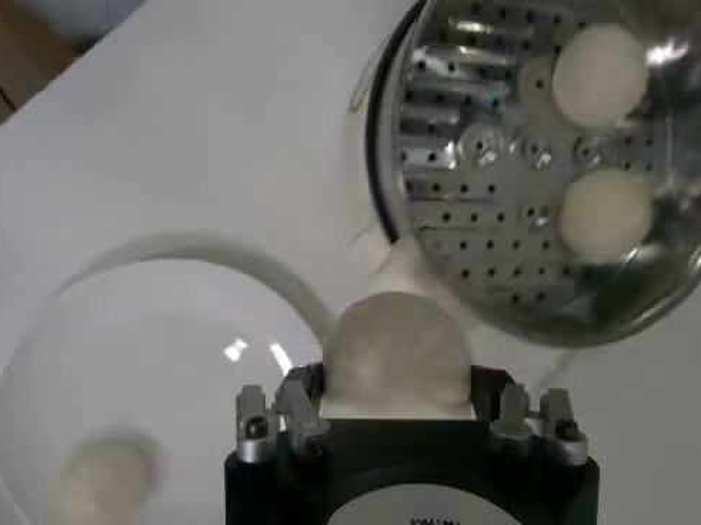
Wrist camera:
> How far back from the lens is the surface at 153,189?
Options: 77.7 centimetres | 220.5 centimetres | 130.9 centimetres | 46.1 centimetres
46.1 centimetres
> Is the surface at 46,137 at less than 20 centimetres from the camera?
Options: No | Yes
No
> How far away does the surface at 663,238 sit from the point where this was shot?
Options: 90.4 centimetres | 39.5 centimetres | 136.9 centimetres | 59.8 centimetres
39.5 centimetres
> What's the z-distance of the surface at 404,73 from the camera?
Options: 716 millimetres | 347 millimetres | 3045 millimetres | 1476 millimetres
347 millimetres
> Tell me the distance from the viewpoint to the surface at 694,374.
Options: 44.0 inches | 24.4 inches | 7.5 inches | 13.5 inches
24.4 inches
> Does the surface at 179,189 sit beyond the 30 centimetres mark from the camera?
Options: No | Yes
Yes
